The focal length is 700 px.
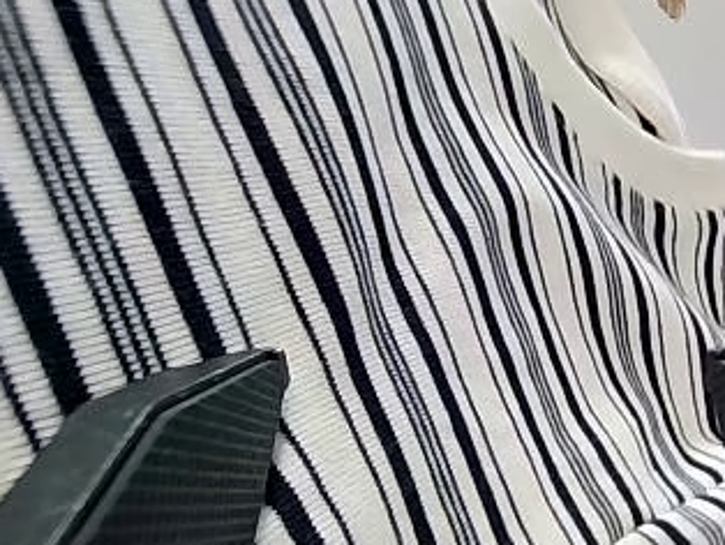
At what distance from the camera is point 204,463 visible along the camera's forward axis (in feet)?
0.266

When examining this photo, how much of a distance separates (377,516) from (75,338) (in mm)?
51

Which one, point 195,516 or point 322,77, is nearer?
point 195,516

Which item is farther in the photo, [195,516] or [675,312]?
[675,312]

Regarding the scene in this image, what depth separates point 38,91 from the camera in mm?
100

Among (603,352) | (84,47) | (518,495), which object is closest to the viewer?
(84,47)

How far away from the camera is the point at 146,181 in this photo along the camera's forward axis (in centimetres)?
10.6

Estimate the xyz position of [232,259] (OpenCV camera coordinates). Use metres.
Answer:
(-0.019, -0.002, 0.111)

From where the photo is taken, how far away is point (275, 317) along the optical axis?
0.113 meters

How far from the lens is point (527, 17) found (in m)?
0.183

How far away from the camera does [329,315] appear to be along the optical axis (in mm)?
119

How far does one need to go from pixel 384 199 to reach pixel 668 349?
0.094 metres

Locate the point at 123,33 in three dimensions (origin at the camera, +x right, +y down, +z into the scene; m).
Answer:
(-0.032, -0.033, 0.110)

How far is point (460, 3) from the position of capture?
0.170m

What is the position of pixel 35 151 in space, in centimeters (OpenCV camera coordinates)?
(-3.9, -1.5, 9.8)

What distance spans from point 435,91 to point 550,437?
3.08 inches

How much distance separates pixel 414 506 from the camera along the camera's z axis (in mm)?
117

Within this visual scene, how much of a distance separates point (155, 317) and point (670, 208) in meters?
0.165

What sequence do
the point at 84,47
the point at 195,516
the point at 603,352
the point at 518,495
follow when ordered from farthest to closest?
the point at 603,352, the point at 518,495, the point at 84,47, the point at 195,516

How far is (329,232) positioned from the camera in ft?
0.405

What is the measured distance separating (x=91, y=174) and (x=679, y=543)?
0.134 m

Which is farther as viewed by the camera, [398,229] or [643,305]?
[643,305]

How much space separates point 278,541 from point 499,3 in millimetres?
140
